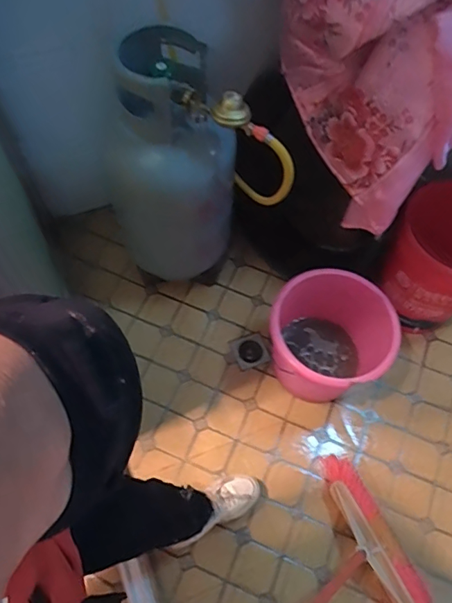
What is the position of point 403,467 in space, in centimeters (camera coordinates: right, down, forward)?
(49.5, 46.2, 134.1)

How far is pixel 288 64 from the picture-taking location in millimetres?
1158

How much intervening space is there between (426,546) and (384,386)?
431 millimetres

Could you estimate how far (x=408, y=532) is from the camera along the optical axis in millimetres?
1246

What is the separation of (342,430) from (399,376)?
0.253 m

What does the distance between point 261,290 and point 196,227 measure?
326 mm

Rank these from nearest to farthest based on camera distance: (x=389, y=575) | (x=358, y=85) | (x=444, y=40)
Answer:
(x=444, y=40) < (x=358, y=85) < (x=389, y=575)

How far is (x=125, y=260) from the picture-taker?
164.0 cm

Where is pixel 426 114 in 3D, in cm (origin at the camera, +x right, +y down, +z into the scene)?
(42.4, -39.6, 101.8)

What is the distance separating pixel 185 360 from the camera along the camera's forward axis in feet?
4.816

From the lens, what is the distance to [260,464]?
133.6cm

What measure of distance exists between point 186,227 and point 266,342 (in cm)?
43.6

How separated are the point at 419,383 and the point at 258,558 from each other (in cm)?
69.0

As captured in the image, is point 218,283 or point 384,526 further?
point 218,283

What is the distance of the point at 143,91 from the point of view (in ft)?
3.413

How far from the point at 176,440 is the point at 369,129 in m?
0.938

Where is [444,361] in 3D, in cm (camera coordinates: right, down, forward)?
(68.0, 18.7, 150.4)

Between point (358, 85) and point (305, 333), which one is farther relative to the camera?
point (305, 333)

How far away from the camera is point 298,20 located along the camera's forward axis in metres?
1.054

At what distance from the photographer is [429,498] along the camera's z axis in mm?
1298

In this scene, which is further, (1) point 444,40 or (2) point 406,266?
(2) point 406,266

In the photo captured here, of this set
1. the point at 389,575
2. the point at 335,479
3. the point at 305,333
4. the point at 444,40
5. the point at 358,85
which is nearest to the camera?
the point at 444,40

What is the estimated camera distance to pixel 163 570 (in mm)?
1176
